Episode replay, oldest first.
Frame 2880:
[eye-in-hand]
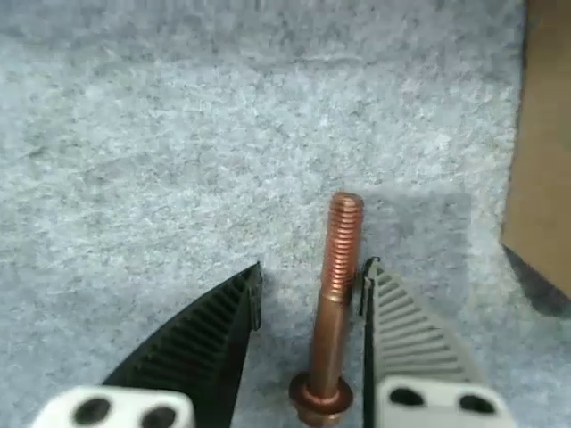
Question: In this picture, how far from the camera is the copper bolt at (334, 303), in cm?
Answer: approximately 11.8 cm

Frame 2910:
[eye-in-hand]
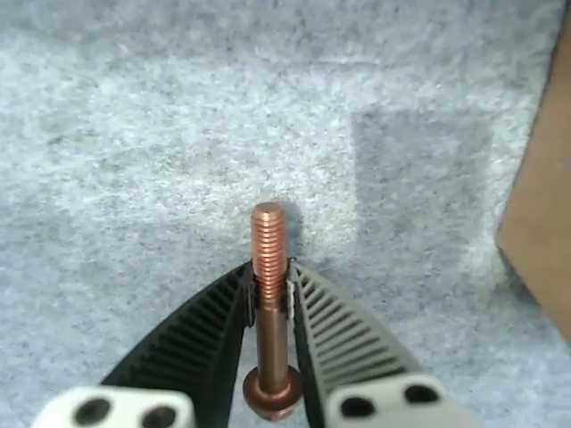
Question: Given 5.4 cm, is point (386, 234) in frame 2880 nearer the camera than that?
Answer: no

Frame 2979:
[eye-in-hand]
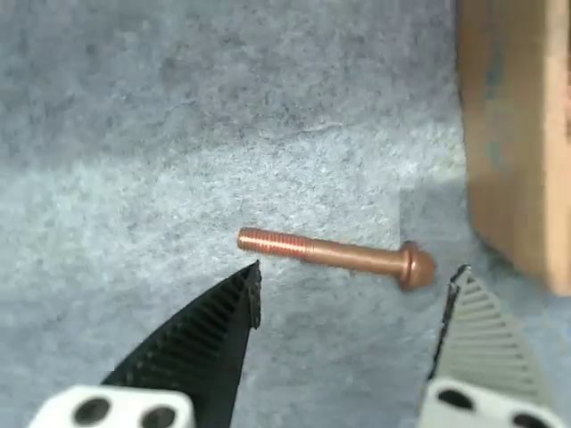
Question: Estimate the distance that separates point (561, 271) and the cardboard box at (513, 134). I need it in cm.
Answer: approximately 3.8 cm

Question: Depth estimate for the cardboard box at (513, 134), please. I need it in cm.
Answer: approximately 10.9 cm

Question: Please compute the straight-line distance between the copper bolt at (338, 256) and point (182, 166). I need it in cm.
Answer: approximately 7.0 cm

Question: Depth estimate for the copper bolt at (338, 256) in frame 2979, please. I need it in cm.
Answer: approximately 16.0 cm

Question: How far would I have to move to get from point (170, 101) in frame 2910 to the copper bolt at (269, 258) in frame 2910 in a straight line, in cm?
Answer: approximately 5.1 cm

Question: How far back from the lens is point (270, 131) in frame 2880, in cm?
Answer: approximately 10.9 cm

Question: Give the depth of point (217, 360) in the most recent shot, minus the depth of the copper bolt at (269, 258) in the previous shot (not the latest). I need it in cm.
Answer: -2.4 cm

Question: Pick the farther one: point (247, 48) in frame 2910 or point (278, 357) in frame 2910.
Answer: point (278, 357) in frame 2910

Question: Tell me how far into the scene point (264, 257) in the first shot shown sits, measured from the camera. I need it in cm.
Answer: approximately 12.1 cm

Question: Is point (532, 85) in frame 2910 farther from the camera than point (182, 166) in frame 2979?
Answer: no

